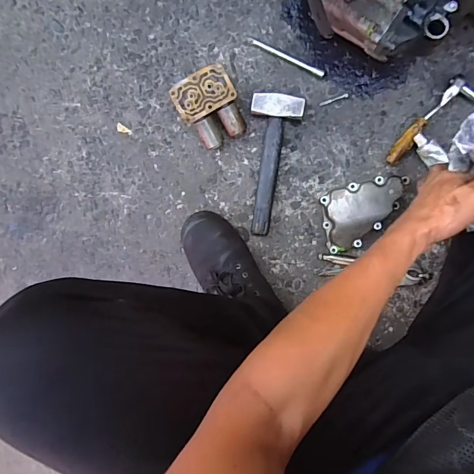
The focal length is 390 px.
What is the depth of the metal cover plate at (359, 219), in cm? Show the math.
Edges: (319, 203), (409, 180)
Real size across the view: about 16.1 cm
Apparent size = sqrt((409 - 319)^2 + (203 - 180)^2) = 93 px
Depth = focal length * real size / apparent size = 390 * 16.1 / 93 = 67.5 cm
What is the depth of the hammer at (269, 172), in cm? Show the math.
Edges: (280, 93), (259, 235)
Real size across the view: about 25.7 cm
Apparent size = sqrt((280 - 259)^2 + (235 - 93)^2) = 144 px
Depth = focal length * real size / apparent size = 390 * 25.7 / 144 = 69.6 cm
